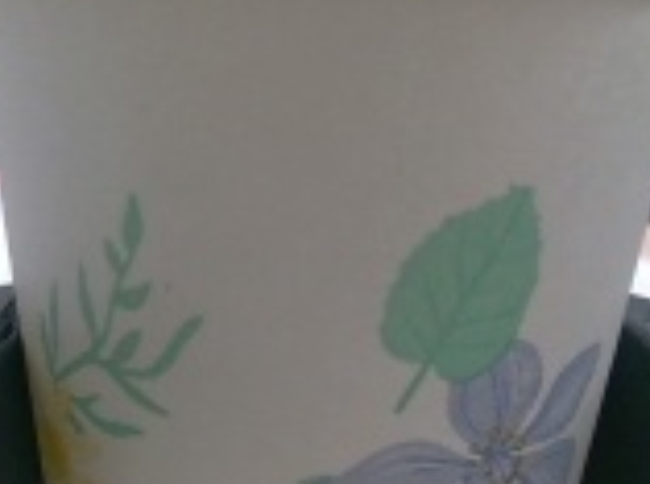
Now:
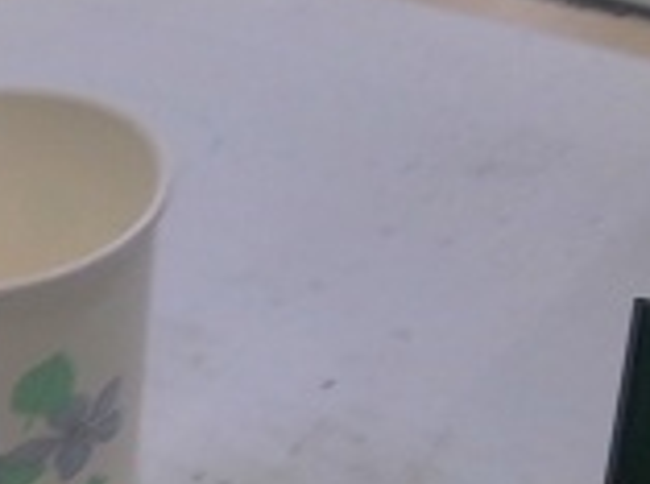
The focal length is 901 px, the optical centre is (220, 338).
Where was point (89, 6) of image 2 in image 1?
hidden
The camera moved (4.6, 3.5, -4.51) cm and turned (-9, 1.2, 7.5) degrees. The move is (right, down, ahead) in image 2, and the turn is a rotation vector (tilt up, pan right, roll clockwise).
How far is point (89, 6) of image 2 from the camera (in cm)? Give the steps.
In image 1: hidden, so can't triangulate
Estimated depth ≈ 46.5 cm
